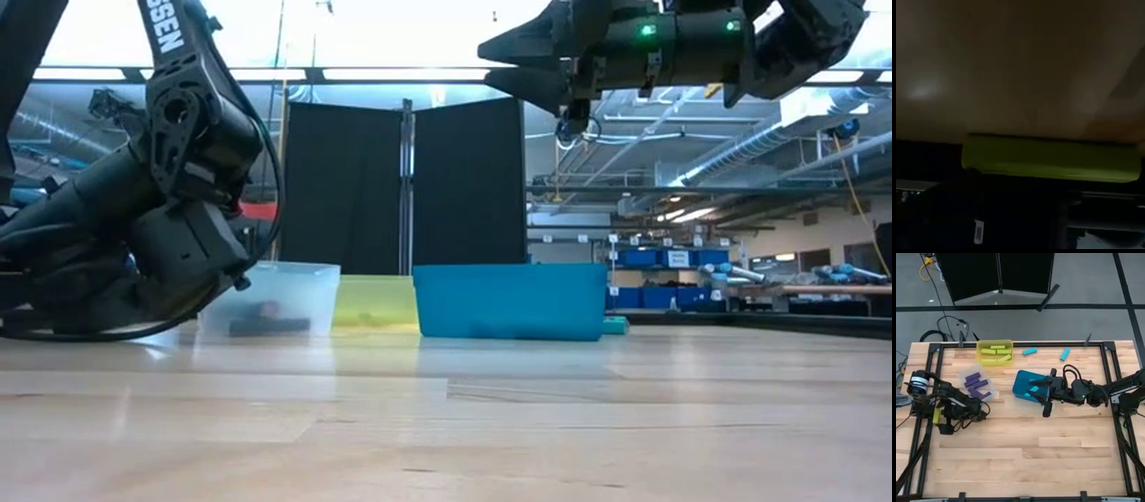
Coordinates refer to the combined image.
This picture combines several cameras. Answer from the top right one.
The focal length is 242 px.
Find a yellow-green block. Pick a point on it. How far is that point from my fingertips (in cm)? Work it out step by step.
Where the fingertips would meet: at (1066, 178), depth: about 11.0 cm
Yellow-green block: at (1051, 157), depth: about 10.5 cm
Forward = object depth - fingertip depth = 10.5 - 11.0 = -0.5 cm
Right of the fingertips: about -0.7 cm
Down from the fingertips: about -1.0 cm
Straight-line distance = sqrt(forward^2 + right^2 + down^2) = sqrt((-0.5)^2 + (-0.7)^2 + (-1.0)^2) = 1.3 cm
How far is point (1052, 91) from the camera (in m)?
0.064
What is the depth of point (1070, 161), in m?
0.106
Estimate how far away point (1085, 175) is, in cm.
10.7
